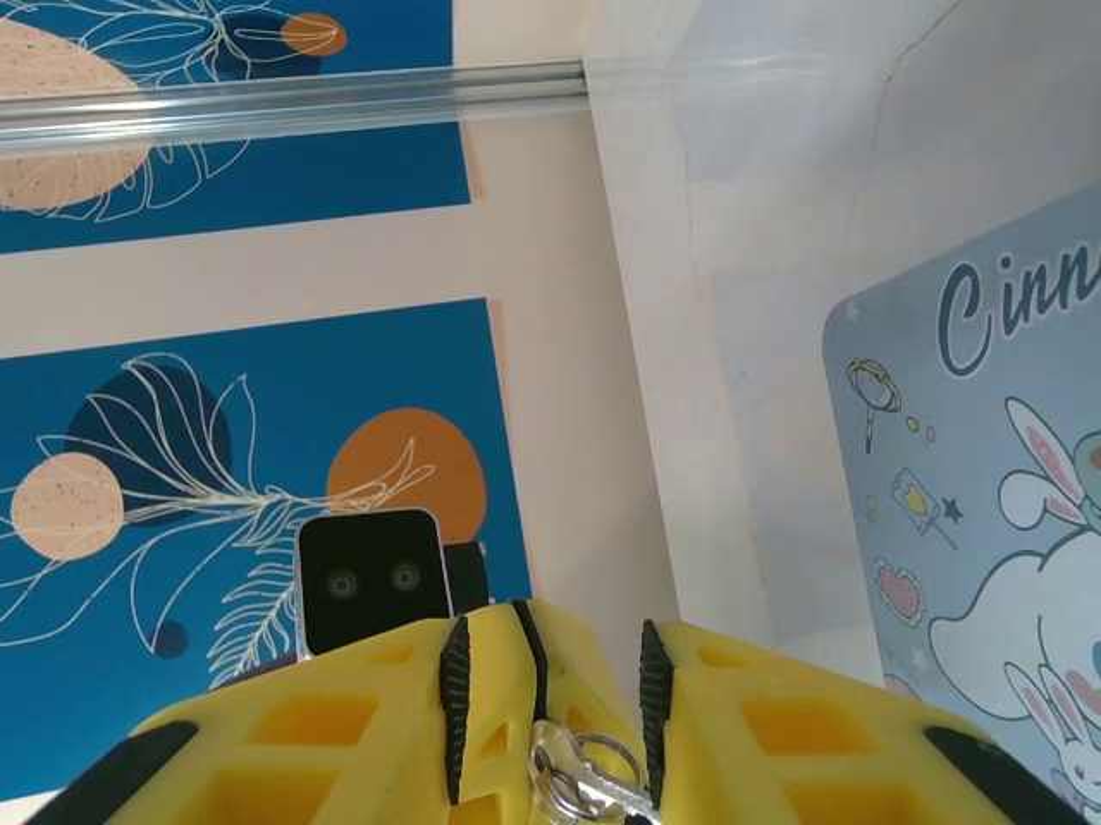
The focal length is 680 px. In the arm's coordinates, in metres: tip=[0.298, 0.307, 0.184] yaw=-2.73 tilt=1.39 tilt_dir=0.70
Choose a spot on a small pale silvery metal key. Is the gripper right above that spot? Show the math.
Small pale silvery metal key: at (578, 772)
Spot straight below the gripper: right of the image
Error right in the image ≈ 0.006 m, ignoring height (the point only appears left of the landing spot because of the viewpoint)
Error up in the image ≈ -0.029 m
Image right, in the arm's axes = (cos(yaw), sin(yaw)) = (cos(-2.73), sin(-2.73)) = (-0.916, -0.400)
Image up, in the arm's axes = (-sin(yaw), cos(yaw)) = (0.400, -0.916)
Move = error right · image right + error up · image up = 0.006 · (-0.916, -0.400) + (-0.029) · (0.400, -0.916) = (-0.017, 0.024) m
New position = tip + move = (0.298, 0.307) + (-0.017, 0.024) = (0.281, 0.331) m
Distance to move = √((-0.017)² + 0.024²) = 0.029 m
Lined up (within 0.02 m)? 0.029 ≥ 0.02, so no
